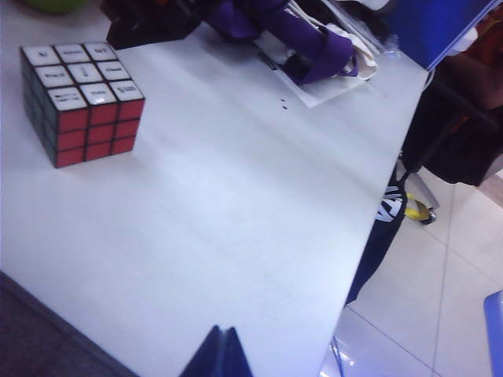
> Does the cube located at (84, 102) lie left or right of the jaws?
left
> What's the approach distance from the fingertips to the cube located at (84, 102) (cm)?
15 centimeters
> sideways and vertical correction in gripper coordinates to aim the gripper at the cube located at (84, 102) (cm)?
10 centimeters to the left / 2 centimeters up
